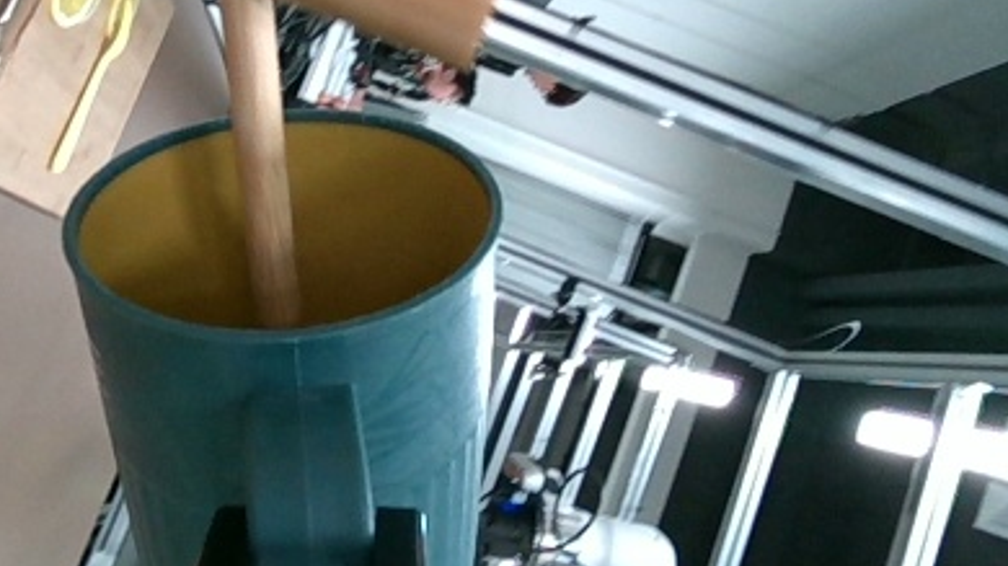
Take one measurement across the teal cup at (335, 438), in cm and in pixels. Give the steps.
Actual span ~ 6.3 cm
Endpoints: (125, 488), (482, 404)
Apparent span = sqrt((482 - 125)**2 + (488 - 404)**2) = 367 px
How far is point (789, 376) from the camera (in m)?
1.958
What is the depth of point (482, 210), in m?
0.181
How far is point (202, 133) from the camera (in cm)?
19.6
